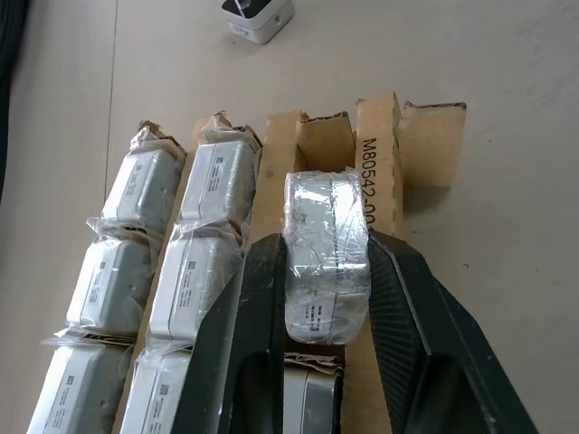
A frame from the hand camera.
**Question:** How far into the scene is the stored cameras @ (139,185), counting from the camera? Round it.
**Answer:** approximately 17 centimeters

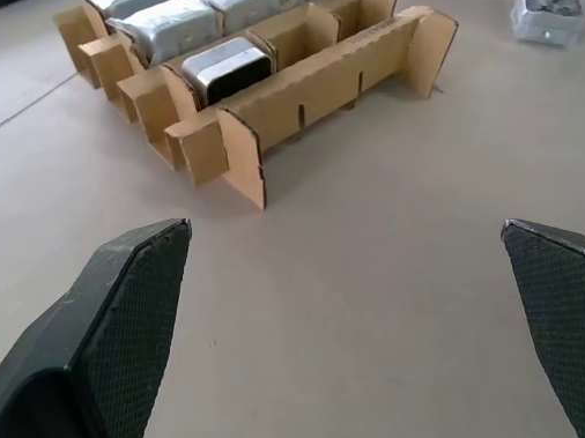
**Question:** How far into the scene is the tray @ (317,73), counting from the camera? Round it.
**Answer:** approximately 22 centimeters

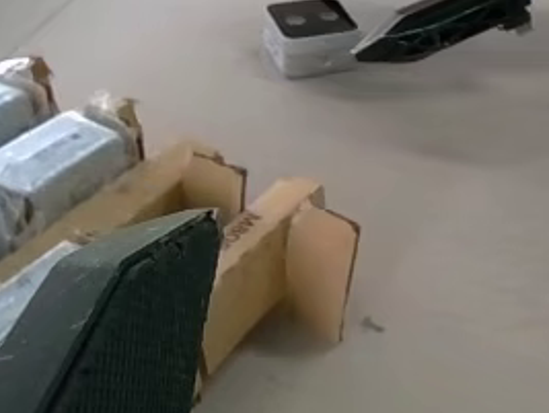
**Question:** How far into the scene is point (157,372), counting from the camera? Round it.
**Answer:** approximately 9 centimeters

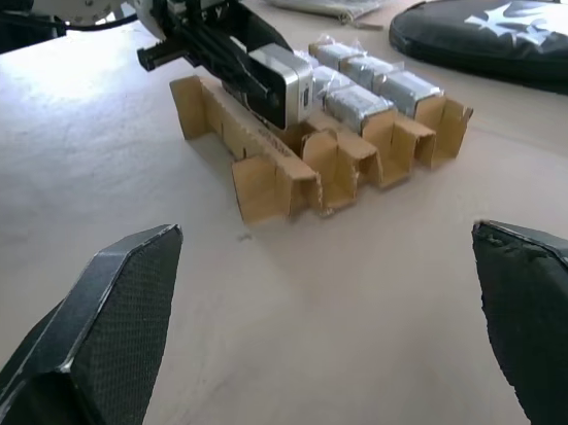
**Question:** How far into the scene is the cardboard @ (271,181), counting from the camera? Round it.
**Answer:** approximately 25 centimeters

